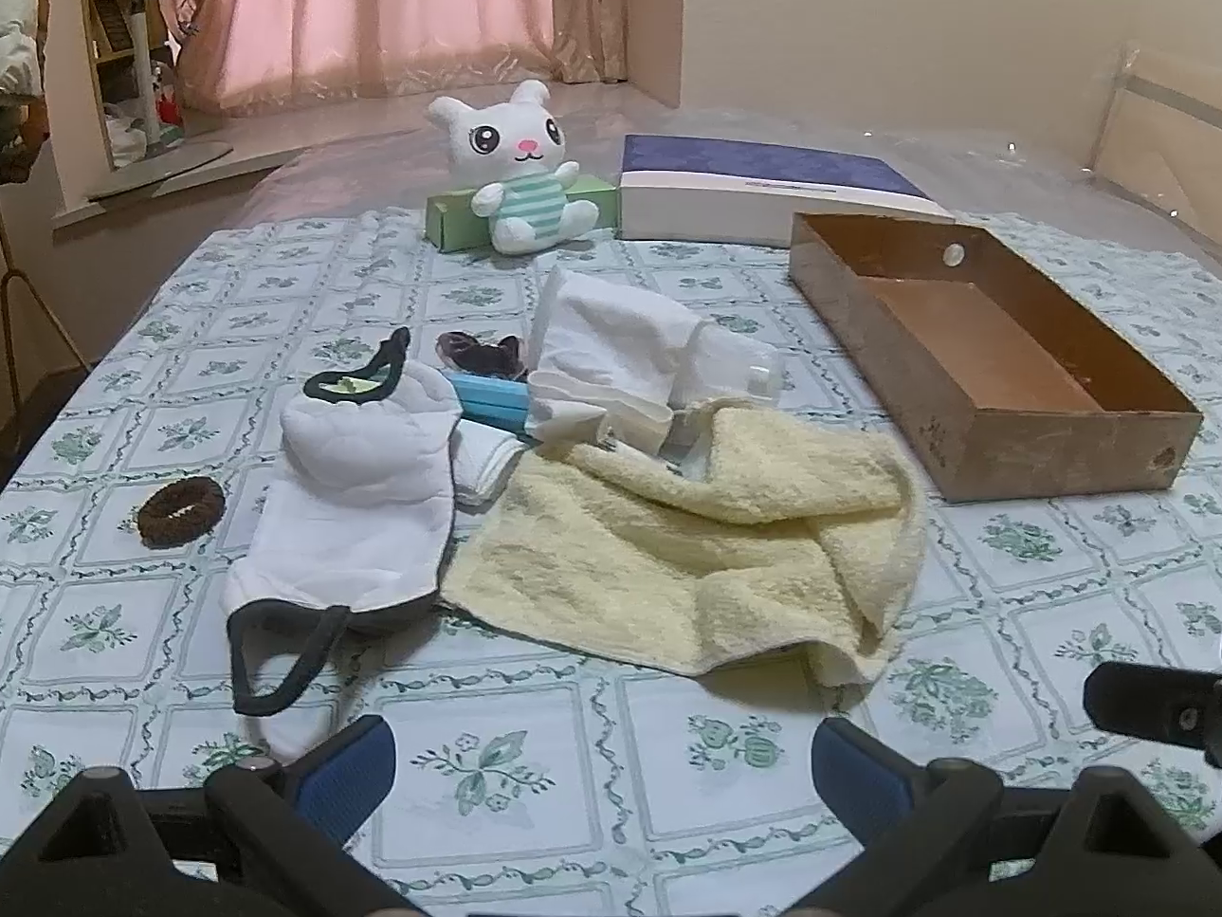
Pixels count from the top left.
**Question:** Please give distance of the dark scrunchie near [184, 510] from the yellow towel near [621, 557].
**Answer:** roughly 9.5in

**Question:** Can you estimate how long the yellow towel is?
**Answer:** That's around 7.9in.

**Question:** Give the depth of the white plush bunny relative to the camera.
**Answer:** Around 22.3in.

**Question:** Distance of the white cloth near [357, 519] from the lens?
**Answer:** Estimated at 13.4in.

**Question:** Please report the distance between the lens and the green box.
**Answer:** The green box sits about 24.9in away.

